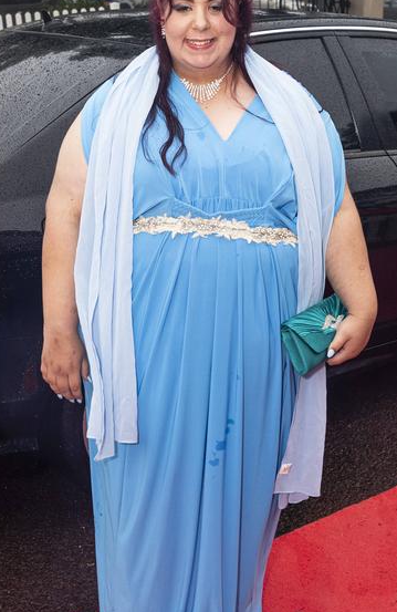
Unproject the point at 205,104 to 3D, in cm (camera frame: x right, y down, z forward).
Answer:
(1, -45, 202)

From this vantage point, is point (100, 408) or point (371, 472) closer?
point (100, 408)

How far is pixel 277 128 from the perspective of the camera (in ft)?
6.62

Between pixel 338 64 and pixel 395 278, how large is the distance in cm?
83

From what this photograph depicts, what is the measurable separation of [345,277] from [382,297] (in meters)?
1.30

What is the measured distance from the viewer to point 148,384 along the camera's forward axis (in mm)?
2075

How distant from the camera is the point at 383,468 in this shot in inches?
136

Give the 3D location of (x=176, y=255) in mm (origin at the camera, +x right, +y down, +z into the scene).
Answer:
(-49, -113, 1997)

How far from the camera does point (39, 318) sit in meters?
2.66

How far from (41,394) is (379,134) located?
163 cm

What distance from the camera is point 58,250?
2.06 metres

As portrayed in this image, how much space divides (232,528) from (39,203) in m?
1.12

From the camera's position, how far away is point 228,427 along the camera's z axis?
210cm

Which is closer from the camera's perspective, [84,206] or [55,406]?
[84,206]

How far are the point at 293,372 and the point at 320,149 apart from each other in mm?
554

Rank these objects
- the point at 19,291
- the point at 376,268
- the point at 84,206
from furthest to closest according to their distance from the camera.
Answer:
the point at 376,268, the point at 19,291, the point at 84,206

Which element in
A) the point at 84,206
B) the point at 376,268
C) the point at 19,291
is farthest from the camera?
the point at 376,268

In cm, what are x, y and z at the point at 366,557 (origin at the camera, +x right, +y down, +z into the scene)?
(53, 80, 291)

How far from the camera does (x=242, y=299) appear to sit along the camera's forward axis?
2053 mm

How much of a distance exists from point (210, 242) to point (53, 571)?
136cm

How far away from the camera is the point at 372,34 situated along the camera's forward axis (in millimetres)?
3513

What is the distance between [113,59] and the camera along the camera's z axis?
9.92 ft

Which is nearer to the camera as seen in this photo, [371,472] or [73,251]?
[73,251]
